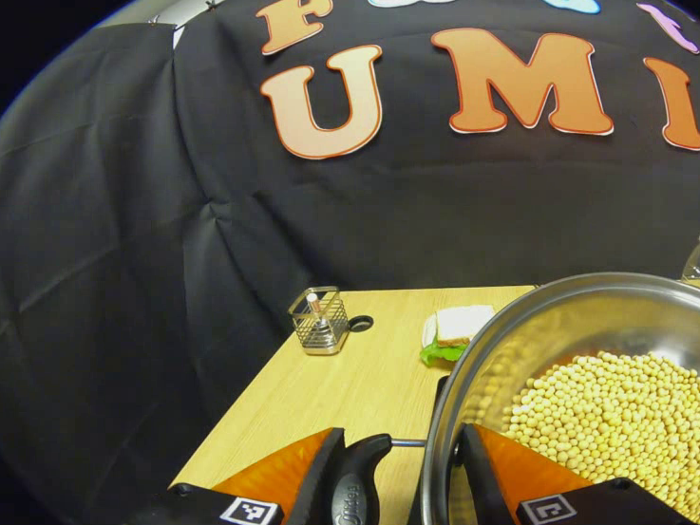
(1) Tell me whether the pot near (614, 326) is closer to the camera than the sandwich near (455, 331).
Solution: Yep
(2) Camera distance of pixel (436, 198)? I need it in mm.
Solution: Depth: 575 millimetres.
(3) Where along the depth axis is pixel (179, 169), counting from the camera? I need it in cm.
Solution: About 65.2 centimetres.
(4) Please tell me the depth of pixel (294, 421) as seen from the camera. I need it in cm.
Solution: Depth: 35.5 centimetres.
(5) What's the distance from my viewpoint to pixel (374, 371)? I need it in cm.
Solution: 42.7 centimetres.
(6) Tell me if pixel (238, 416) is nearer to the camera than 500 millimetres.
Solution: Yep
